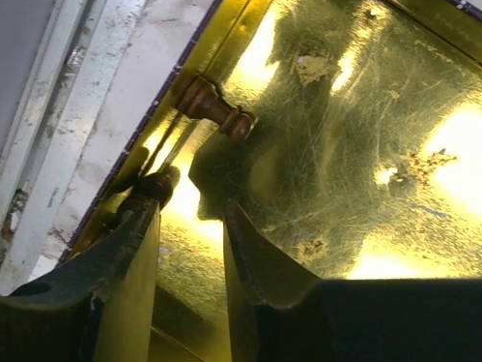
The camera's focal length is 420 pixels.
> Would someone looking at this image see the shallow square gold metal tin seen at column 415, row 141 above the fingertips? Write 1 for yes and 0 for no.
1
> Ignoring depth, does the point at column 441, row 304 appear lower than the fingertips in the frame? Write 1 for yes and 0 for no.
1
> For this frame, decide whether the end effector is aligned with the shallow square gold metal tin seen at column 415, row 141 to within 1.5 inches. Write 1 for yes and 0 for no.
0
